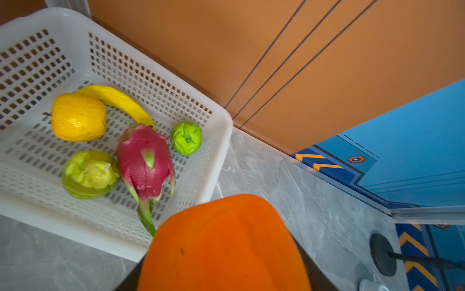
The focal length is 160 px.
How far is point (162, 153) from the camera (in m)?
0.28
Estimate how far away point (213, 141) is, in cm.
34.6
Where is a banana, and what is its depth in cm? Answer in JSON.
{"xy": [107, 94], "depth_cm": 31.0}
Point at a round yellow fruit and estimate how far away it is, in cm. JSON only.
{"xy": [78, 111], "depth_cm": 24.5}
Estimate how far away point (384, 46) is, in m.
0.24
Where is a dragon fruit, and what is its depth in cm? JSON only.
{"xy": [143, 150], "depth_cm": 25.4}
